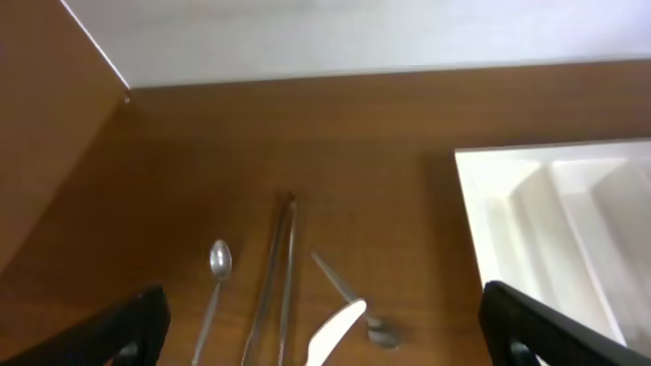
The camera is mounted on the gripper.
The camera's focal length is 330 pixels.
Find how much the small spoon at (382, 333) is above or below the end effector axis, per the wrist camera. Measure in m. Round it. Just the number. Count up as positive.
-0.21
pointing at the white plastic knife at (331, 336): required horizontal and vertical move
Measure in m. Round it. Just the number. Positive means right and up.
0.01, -0.21
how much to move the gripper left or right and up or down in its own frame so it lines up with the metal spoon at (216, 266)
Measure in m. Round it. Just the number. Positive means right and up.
-0.13, -0.19
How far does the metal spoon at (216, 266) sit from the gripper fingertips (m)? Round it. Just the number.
0.33
